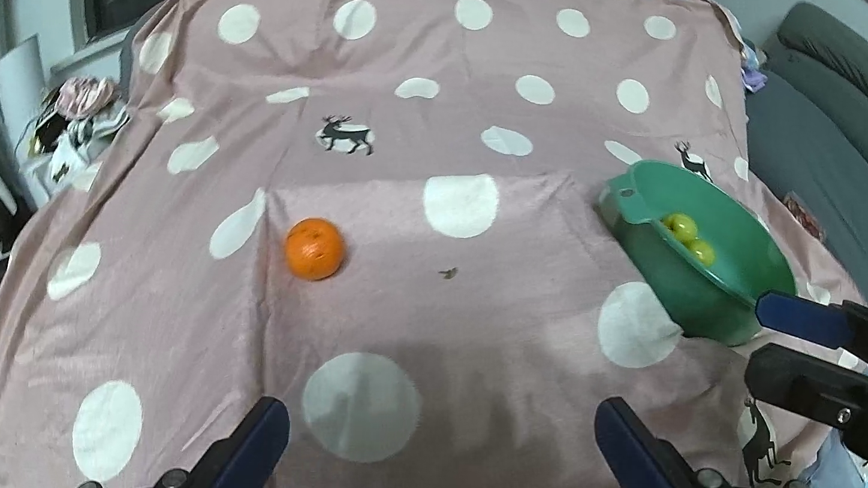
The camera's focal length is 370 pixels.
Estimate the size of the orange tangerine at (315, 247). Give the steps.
Physical size ≈ 4.4 cm
Edge pixels: (315, 217), (315, 281)
Size in pixels = 281 - 217 = 64 px
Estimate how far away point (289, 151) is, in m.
0.339
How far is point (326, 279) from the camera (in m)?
0.249
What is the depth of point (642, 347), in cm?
23.1
